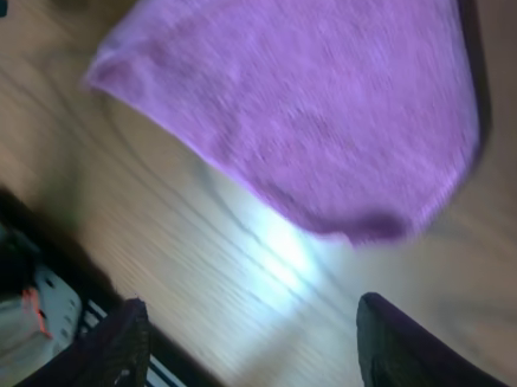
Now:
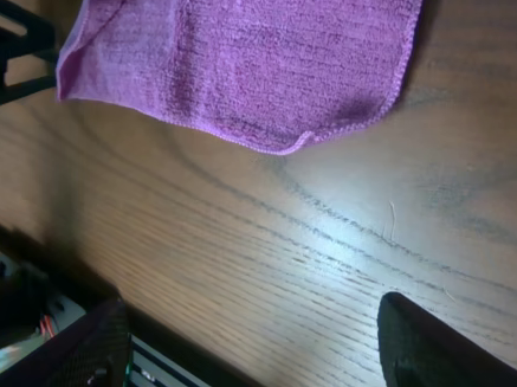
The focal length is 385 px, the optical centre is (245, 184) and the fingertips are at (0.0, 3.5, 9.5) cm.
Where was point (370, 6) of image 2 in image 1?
[423, 148]
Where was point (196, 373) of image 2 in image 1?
[177, 374]
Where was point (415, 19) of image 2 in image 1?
[456, 175]
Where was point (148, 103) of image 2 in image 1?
[193, 141]
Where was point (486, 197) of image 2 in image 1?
[474, 319]
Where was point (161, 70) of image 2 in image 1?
[212, 119]
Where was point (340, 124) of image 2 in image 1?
[371, 236]
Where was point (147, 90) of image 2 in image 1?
[195, 131]
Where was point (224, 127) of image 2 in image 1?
[259, 187]
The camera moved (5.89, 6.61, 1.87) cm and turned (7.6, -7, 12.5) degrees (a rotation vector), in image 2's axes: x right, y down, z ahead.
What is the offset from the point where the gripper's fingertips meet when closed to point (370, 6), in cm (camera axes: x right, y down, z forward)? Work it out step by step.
In image 1: (423, 148)
Lens distortion: small
Corrected for the turn = (423, 148) rotated by (-7.6, 7, -12.5) degrees = (474, 153)
Disparity in y = 153 - 6 = 147 px
Pixels from centre = 153 - 184 = -31 px
Depth = (focal length * move down - pixels from centre * move ahead) / disparity = (385 * 6.61 - (-31) * 1.87) / 147 = (2544.85 - (-57.97)) / 147 = 2602.82 / 147 = 17.7 cm
Right of the camera = (x - centre x) * depth / focal length = (370 - 245) * 17.7 / 385 = 5.7 cm
Down from the camera = (y - centre y) * depth / focal length = (6 - 184) * 17.7 / 385 = -8.2 cm
Offset = (right, down, depth) - fingertips = (5.7, -8.2, 17.7) - (0.0, 3.5, 9.5) = (5.7, -11.7, 8.2) cm
Would closing now pinch that exact spot? no
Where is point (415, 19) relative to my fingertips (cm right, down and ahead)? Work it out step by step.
In image 1: (456, 175)
Lens distortion: small
Corrected for the turn = (456, 175) rotated by (-7.6, 7, -12.5) degrees = (519, 173)
Disparity in y = 173 - 19 = 154 px
Pixels from centre = 173 - 184 = -11 px
Depth = (focal length * move down - pixels from centre * move ahead) / disparity = (385 * 6.61 - (-11) * 1.87) / 154 = (2544.85 - (-20.57)) / 154 = 2565.42 / 154 = 16.7 cm
Right of the camera = (x - centre x) * depth / focal length = (415 - 245) * 16.7 / 385 = 7.4 cm
Down from the camera = (y - centre y) * depth / focal length = (19 - 184) * 16.7 / 385 = -7.2 cm
Offset = (right, down, depth) - fingertips = (7.4, -7.2, 16.7) - (0.0, 3.5, 9.5) = (7.4, -10.7, 7.2) cm
Would closing now pinch that exact spot? no
